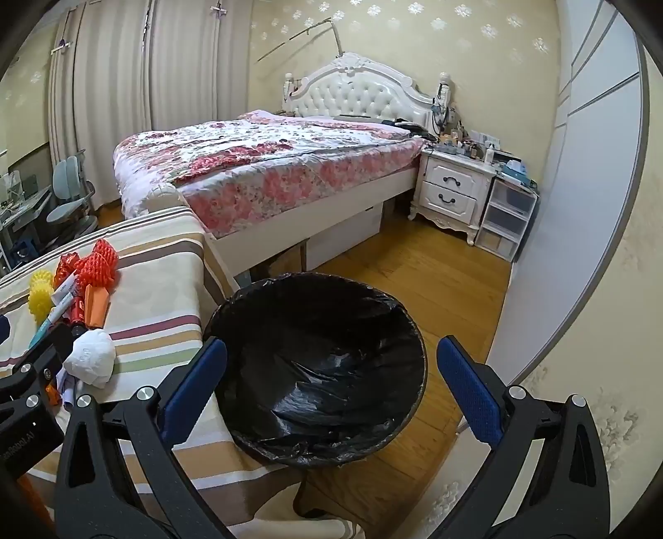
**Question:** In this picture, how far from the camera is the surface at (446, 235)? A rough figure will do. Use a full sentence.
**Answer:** In this image, the depth of the surface at (446, 235) is roughly 169 cm.

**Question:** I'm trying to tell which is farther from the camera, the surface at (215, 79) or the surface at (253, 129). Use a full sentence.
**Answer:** Given the surface at (215, 79) and the surface at (253, 129), the farther one from the lens is the surface at (215, 79).

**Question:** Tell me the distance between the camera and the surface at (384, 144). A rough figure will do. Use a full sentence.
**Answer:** The z-distance from the camera to the surface at (384, 144) is 127 cm.

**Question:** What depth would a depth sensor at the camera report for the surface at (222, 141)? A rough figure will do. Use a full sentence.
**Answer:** The surface at (222, 141) lies at roughly 103 cm from the camera.

